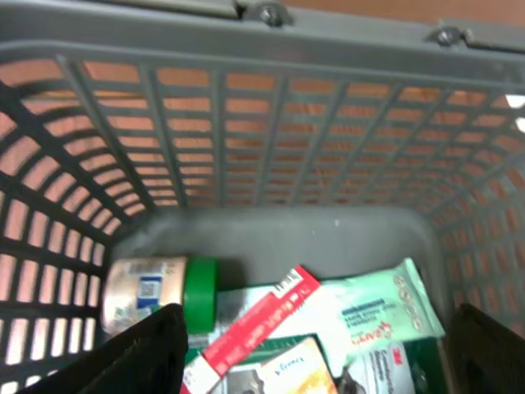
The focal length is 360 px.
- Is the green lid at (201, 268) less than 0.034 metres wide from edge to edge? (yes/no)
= yes
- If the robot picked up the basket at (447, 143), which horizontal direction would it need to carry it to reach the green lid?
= left
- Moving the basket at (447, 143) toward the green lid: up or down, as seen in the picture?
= down
